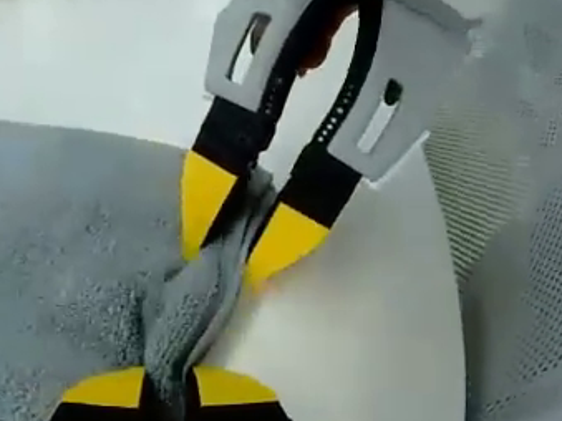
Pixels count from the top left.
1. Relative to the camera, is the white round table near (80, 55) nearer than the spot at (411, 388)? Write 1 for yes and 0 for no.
0
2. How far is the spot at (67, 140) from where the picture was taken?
6.4 inches.
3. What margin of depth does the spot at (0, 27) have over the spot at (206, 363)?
7.2 inches.
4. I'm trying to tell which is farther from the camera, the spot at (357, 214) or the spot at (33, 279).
The spot at (357, 214).
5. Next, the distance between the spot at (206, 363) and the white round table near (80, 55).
11.1 inches.
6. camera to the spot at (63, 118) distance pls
7.8 inches.
